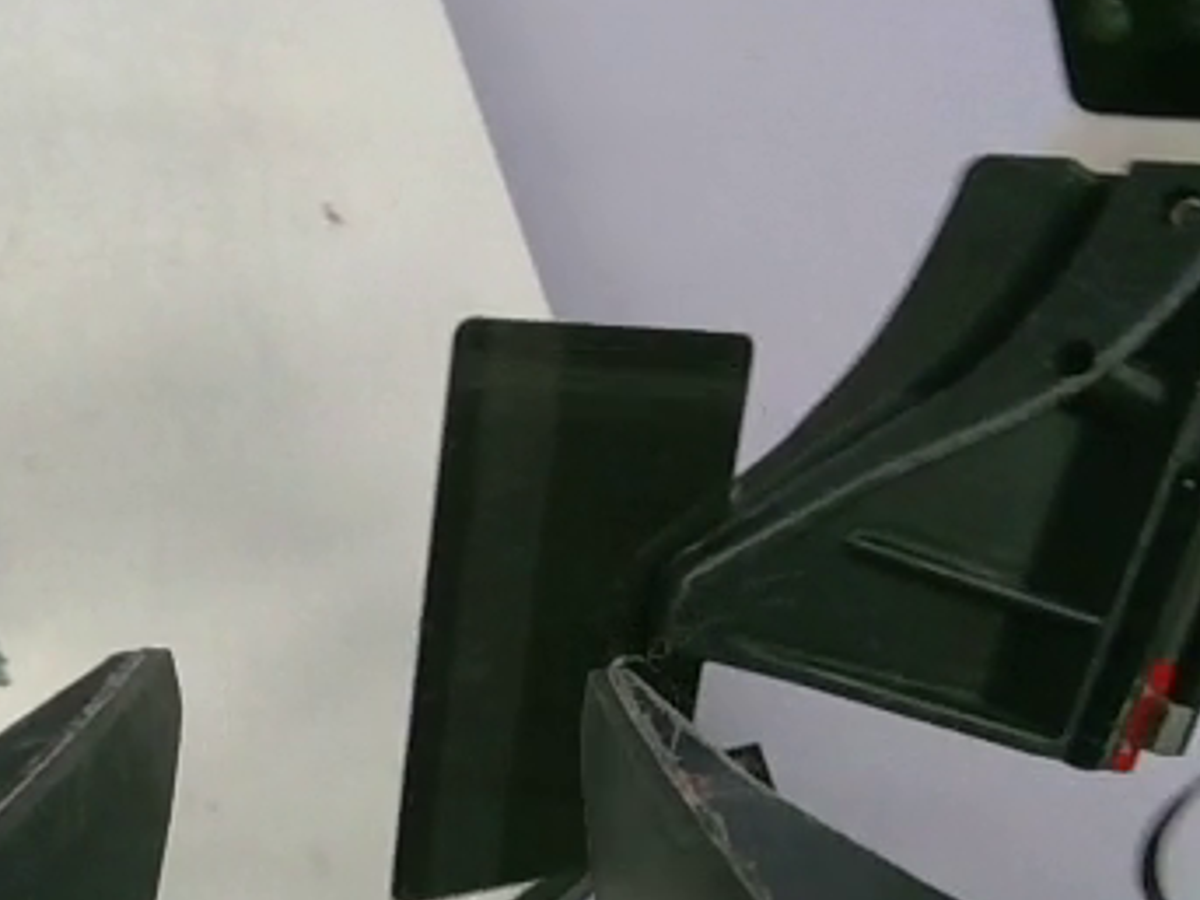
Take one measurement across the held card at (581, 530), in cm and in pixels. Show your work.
Physical size ~ 8.0 cm
Edges: (542, 875), (605, 325)
Size in pixels = sqrt((605 - 542)**2 + (875 - 325)**2) = 554 px
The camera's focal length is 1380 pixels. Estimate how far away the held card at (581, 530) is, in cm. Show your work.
Depth = focal length * physical size / size in pixels = 1380 * 8.0 / 554 = 19.9 cm
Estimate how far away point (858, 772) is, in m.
0.795
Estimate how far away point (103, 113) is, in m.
0.531
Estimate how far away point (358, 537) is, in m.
0.583
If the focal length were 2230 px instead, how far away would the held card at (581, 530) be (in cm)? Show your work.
Depth = focal length * physical size / size in pixels = 2230 * 8.0 / 554 = 32.2 cm
